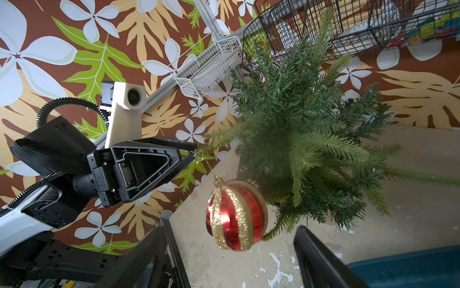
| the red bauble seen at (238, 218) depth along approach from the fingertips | 53 millimeters |
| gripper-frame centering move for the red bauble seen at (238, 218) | right: 9 millimeters; down: 50 millimeters |
